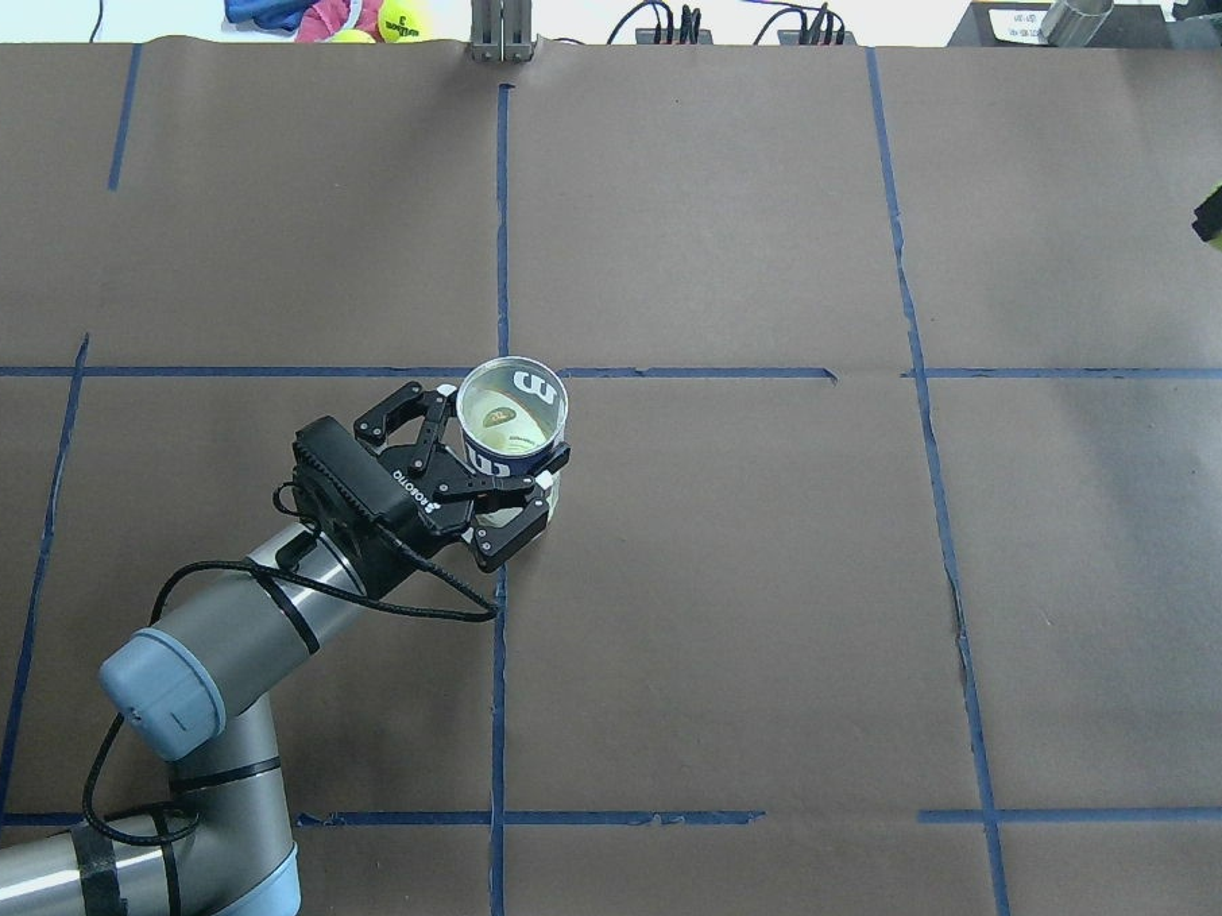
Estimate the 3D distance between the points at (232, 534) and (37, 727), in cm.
22.0
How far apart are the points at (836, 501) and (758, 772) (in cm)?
25.4
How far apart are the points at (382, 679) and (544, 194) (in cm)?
51.4
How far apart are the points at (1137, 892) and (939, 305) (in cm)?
53.6
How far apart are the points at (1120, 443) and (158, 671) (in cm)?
84.5
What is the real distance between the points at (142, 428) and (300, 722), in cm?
31.3
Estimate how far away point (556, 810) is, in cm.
76.0
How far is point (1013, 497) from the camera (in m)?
0.86
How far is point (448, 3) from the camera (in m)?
1.20
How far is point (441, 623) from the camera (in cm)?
81.3
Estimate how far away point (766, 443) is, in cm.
87.2
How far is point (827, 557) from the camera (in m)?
0.83
